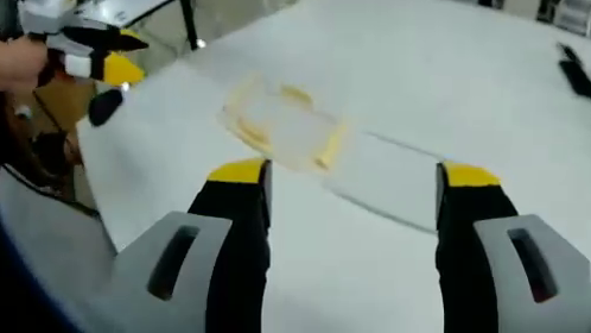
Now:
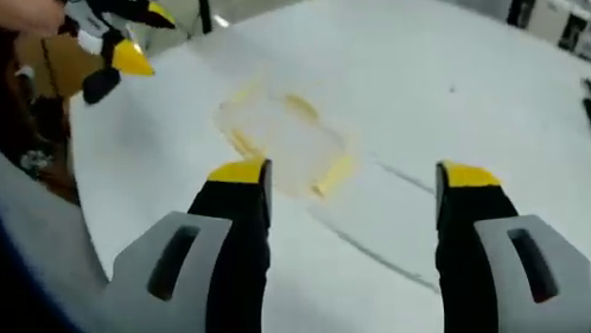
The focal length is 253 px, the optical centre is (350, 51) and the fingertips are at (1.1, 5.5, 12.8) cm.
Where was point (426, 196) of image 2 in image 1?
[421, 159]
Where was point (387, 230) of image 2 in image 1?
[388, 189]
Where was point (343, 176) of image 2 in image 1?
[341, 148]
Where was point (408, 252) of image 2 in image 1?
[410, 206]
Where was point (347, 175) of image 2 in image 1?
[344, 147]
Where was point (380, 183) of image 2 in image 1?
[376, 152]
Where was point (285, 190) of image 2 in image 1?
[290, 166]
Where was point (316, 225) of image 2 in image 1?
[320, 190]
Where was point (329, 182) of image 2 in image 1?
[329, 154]
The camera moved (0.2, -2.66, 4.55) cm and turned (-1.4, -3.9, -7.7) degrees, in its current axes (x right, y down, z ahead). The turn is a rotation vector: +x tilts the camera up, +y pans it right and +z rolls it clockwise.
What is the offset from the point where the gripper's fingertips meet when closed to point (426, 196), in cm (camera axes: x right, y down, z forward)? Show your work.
In image 1: (421, 159)
Lens distortion: too large to triangulate
Depth ≈ 25.1 cm
Right of the camera ≈ 8.9 cm
Down from the camera ≈ 17.0 cm
From the fingertips = (right, down, depth) - fingertips = (8.9, 17.0, 25.1) - (1.1, 5.5, 12.8) = (7.8, 11.5, 12.3) cm
Between the fingers? no
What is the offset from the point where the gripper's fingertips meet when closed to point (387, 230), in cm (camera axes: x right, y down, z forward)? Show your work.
In image 1: (388, 189)
Lens distortion: too large to triangulate
Depth ≈ 21.3 cm
Right of the camera ≈ 3.9 cm
Down from the camera ≈ 18.5 cm
From the fingertips = (right, down, depth) - fingertips = (3.9, 18.5, 21.3) - (1.1, 5.5, 12.8) = (2.8, 13.0, 8.5) cm
Between the fingers? no
